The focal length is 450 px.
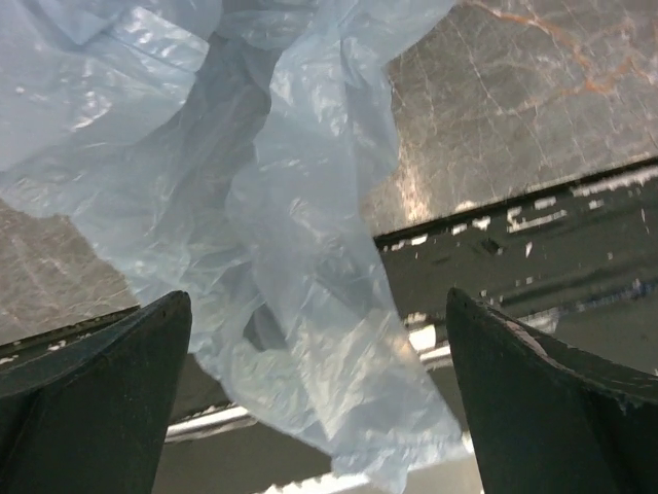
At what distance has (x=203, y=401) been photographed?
0.763 ft

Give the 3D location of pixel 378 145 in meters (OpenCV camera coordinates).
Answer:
(0.024, -0.048, 0.212)

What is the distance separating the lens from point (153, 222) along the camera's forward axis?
8.30 inches

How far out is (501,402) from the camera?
0.345 feet

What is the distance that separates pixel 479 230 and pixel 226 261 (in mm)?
128

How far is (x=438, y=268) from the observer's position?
0.229m

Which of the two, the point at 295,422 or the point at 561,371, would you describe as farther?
the point at 295,422

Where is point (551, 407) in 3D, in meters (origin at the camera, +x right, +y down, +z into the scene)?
(0.041, 0.030, 0.082)

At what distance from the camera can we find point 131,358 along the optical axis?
102 millimetres

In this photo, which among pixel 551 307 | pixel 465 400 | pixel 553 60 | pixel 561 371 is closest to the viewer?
pixel 561 371

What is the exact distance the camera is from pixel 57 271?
0.218 metres

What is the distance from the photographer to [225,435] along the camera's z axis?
0.235 meters

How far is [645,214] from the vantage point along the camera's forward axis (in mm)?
230

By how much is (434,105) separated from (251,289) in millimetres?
127

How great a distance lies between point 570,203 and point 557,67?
0.219 ft

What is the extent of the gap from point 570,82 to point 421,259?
112mm

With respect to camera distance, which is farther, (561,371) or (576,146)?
(576,146)

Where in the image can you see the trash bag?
(290, 257)

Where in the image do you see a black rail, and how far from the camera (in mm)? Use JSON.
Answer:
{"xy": [598, 237], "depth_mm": 230}
